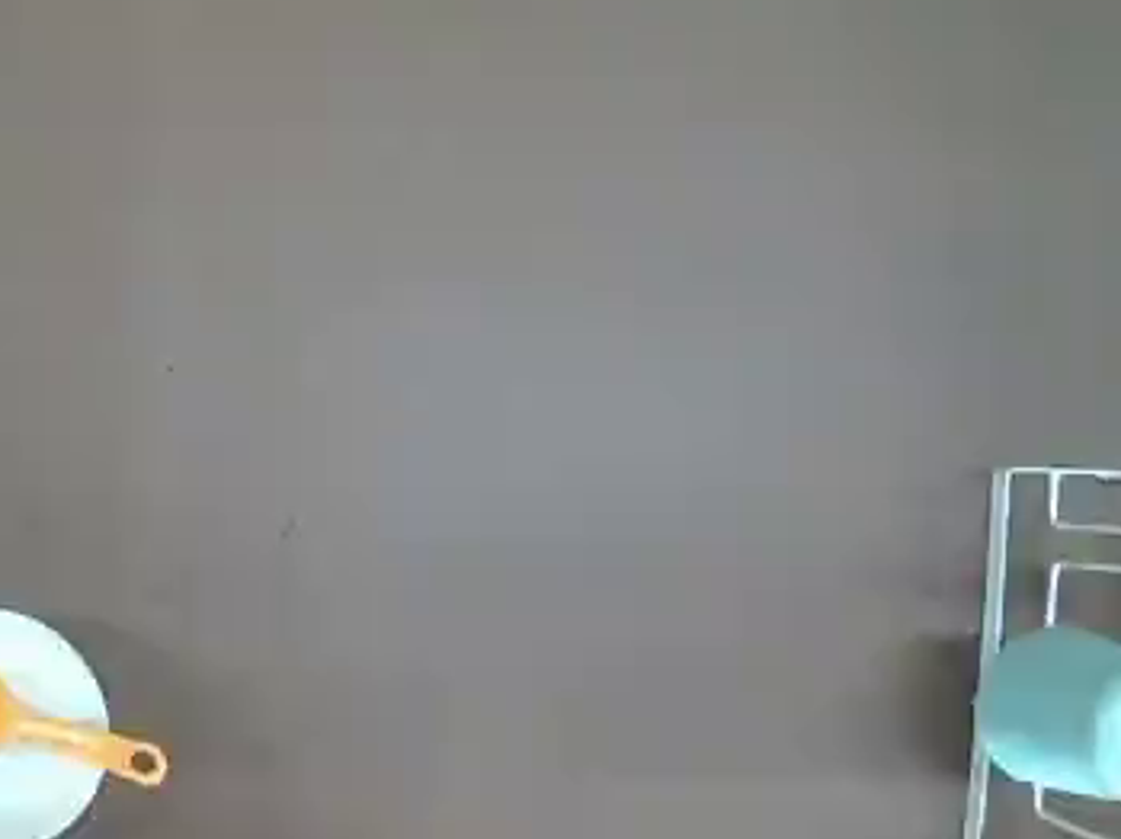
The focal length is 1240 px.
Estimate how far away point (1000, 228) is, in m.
0.642
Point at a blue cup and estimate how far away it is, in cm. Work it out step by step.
Location: (1087, 715)
Edge pixels: (1088, 796), (1118, 645)
Apparent size = √((1118 − 1088)² + (796 − 645)²) = 154 px
Physical size ≈ 7.1 cm
Distance = focal length × physical size ÷ apparent size = 1240 × 7.1 ÷ 154 = 57.2 cm
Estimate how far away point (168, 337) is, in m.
0.626
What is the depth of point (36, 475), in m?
0.627
